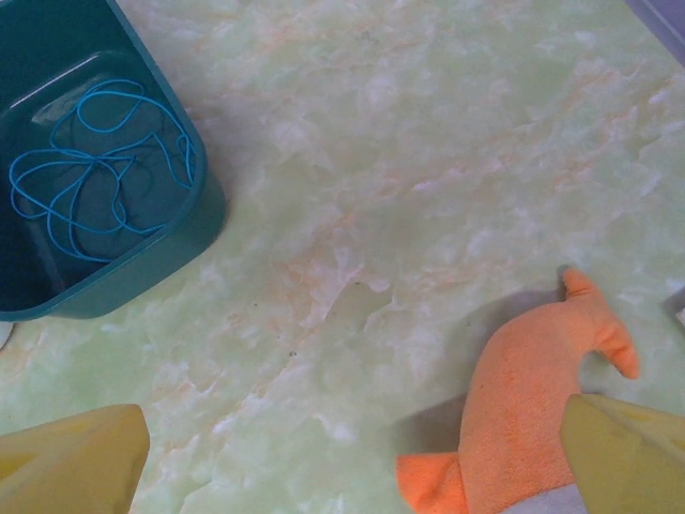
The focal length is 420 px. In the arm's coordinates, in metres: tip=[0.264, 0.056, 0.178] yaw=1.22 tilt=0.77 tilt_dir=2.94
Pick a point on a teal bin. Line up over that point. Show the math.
Teal bin: pixel (70, 261)
Where the gripper would land: (392, 406)
Gap right in the picture ≈ -0.228 m
Gap up in the picture ≈ 0.103 m
Picture right, in the arm's axes = (cos(yaw), sin(yaw)) = (cos(1.22), sin(1.22)) = (0.344, 0.939)
Picture up, in the arm's axes = (-sin(yaw), cos(yaw)) = (-0.939, 0.344)
Move = gap right × picture right + gap up × picture up = -0.228 × (0.344, 0.939) + 0.103 × (-0.939, 0.344) = (-0.175, -0.179) m
New position = tip + move = (0.264, 0.056) + (-0.175, -0.179) = (0.089, -0.123) m
Distance to move = √((-0.175)² + (-0.179)²) = 0.250 m
Lined up to begin with (within 0.02 m)? 0.250 ≥ 0.02, so no
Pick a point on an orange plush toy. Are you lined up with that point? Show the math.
Orange plush toy: pixel (507, 466)
Where the gripper would land: (392, 406)
Gap right in the picture ≈ 0.051 m
Gap up in the picture ≈ -0.024 m
Picture right, in the arm's axes = (cos(yaw), sin(yaw)) = (cos(1.22), sin(1.22)) = (0.344, 0.939)
Picture up, in the arm's axes = (-sin(yaw), cos(yaw)) = (-0.939, 0.344)
Move = gap right × picture right + gap up × picture up = 0.051 × (0.344, 0.939) + (-0.024) × (-0.939, 0.344) = (0.040, 0.040) m
New position = tip + move = (0.264, 0.056) + (0.040, 0.040) = (0.304, 0.096) m
Distance to move = √(0.040² + 0.040²) = 0.057 m
Lined up (within 0.02 m)? 0.057 ≥ 0.02, so no
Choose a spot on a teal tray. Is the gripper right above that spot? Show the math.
Teal tray: pixel (62, 47)
Where the gripper would land: (392, 406)
Gap right in the picture ≈ -0.252 m
Gap up in the picture ≈ 0.282 m
Picture right, in the arm's axes = (cos(yaw), sin(yaw)) = (cos(1.22), sin(1.22)) = (0.344, 0.939)
Picture up, in the arm's axes = (-sin(yaw), cos(yaw)) = (-0.939, 0.344)
Move = gap right × picture right + gap up × picture up = -0.252 × (0.344, 0.939) + 0.282 × (-0.939, 0.344) = (-0.351, -0.140) m
New position = tip + move = (0.264, 0.056) + (-0.351, -0.140) = (-0.087, -0.084) m
Distance to move = √((-0.351)² + (-0.140)²) = 0.378 m
Lined up (within 0.02 m)? 0.378 ≥ 0.02, so no
